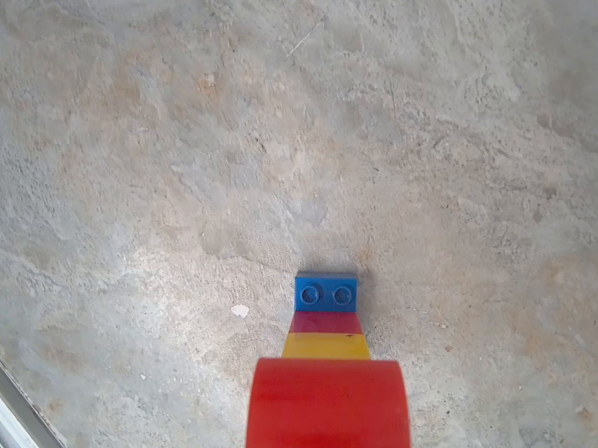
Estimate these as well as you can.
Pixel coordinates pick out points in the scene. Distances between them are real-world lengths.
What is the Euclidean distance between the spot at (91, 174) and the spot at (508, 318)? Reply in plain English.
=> The spot at (91, 174) and the spot at (508, 318) sit about 23.8 cm from each other.
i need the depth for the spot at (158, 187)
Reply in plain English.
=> The z-distance from the camera to the spot at (158, 187) is 23.0 cm.
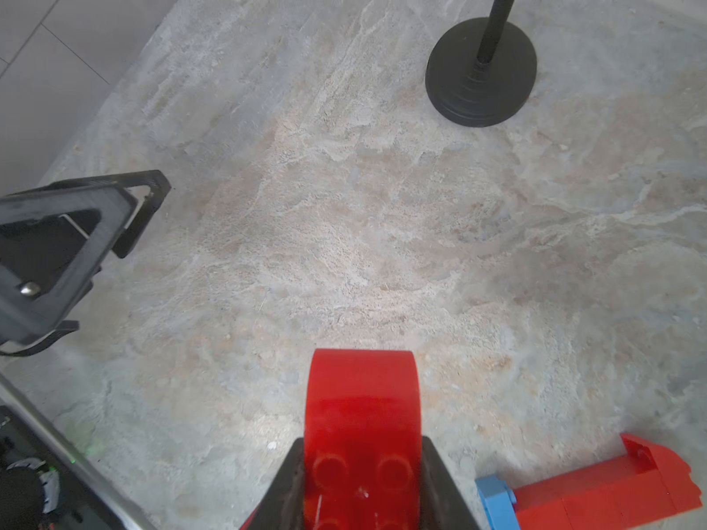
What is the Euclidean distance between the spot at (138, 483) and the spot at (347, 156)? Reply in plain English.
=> The spot at (138, 483) and the spot at (347, 156) sit about 39.5 cm from each other.
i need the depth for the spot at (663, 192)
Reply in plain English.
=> The z-distance from the camera to the spot at (663, 192) is 29.2 cm.
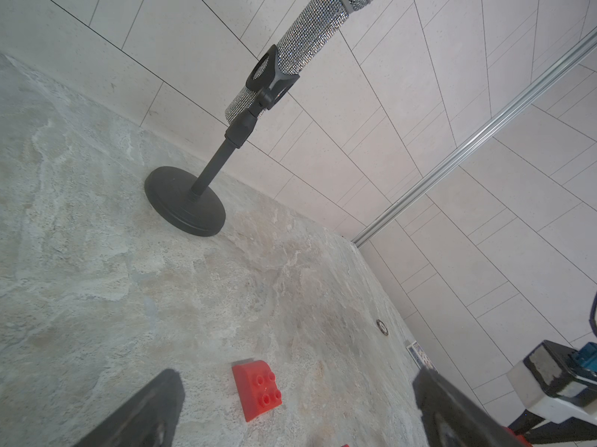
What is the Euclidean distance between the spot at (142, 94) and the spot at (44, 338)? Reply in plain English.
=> The spot at (142, 94) and the spot at (44, 338) sit about 34.2 cm from each other.
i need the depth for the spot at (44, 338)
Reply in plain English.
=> The z-distance from the camera to the spot at (44, 338) is 15.5 cm.
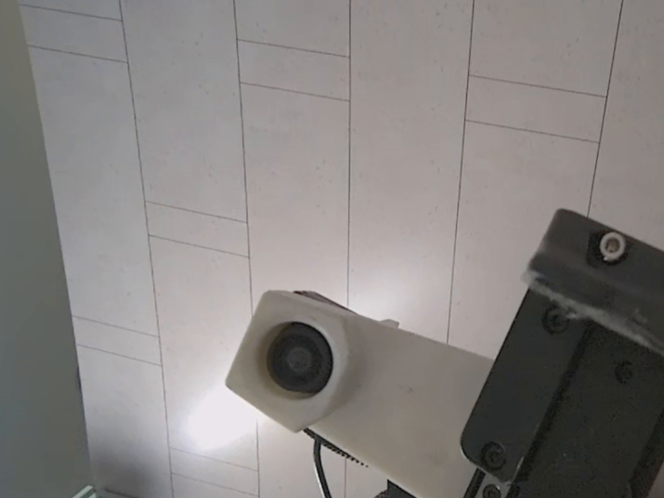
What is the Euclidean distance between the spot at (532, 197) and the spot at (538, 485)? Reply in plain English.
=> The spot at (532, 197) and the spot at (538, 485) sit about 47.6 cm from each other.
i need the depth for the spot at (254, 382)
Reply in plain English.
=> The z-distance from the camera to the spot at (254, 382) is 21.6 cm.
